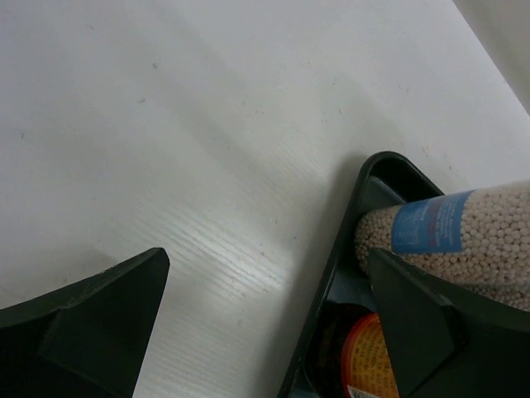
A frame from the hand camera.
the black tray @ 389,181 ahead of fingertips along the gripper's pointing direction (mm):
132
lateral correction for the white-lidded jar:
right
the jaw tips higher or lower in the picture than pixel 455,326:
higher
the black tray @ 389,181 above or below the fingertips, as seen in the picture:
above
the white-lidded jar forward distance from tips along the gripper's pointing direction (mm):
24
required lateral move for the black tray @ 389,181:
right
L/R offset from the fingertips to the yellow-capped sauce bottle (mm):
right 45
